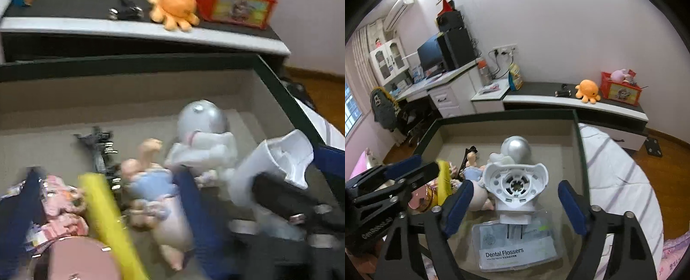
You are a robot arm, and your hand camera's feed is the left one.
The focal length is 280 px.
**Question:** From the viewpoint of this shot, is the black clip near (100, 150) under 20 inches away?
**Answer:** Yes

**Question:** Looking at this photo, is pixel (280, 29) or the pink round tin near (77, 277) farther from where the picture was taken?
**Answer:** Pixel (280, 29)

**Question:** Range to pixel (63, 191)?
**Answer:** 7.1 inches

